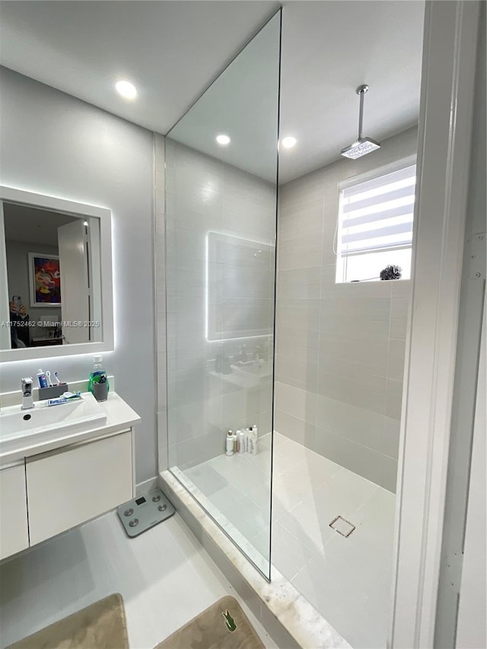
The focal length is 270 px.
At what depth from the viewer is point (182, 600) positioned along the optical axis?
1328 millimetres

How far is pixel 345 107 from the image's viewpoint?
1.61 m

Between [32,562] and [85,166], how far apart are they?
2.28 m

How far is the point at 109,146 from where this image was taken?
172cm

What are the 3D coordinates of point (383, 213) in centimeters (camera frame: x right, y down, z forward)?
(104, -83, 203)

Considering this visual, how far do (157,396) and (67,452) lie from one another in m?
0.82

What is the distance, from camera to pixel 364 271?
7.14 ft

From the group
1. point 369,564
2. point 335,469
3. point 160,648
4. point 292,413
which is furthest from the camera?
point 292,413

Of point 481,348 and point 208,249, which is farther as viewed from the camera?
point 208,249

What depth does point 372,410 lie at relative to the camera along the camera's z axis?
2064mm

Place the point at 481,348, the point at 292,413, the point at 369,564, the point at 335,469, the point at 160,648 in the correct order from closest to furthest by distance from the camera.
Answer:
the point at 481,348
the point at 160,648
the point at 369,564
the point at 335,469
the point at 292,413

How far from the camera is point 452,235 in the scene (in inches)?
26.1

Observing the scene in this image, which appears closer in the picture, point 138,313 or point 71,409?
point 71,409

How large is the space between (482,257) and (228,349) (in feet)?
5.28

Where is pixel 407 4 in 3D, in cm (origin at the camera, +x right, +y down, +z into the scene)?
(63, -122, 104)

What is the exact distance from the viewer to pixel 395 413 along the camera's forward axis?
194 cm

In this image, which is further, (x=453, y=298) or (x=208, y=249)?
(x=208, y=249)

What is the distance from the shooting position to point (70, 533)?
5.54 feet

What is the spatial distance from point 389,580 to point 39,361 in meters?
2.23

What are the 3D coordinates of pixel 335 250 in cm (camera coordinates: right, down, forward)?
(76, -62, 227)

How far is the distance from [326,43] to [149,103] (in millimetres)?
1001

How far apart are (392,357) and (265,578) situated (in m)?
1.50

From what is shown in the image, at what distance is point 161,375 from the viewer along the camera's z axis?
2.04 meters
